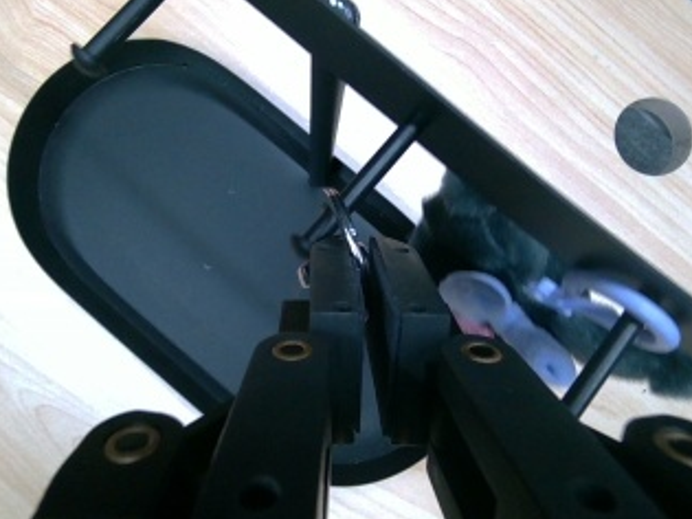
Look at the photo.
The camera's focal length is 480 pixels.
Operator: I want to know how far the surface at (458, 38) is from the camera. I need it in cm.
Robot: around 30.4 cm
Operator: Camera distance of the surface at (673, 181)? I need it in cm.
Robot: around 30.8 cm
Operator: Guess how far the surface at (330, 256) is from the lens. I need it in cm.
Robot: around 10.6 cm
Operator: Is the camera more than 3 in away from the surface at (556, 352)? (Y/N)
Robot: Y
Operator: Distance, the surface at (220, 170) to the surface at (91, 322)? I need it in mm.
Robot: around 121 mm
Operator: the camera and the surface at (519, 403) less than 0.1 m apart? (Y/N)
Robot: Y
